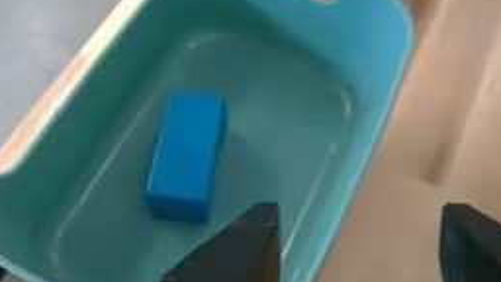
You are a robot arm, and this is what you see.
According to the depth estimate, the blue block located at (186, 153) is 31.3 cm from the camera.
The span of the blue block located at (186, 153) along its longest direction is 6.5 cm.
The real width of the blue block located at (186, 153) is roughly 3.0 cm.
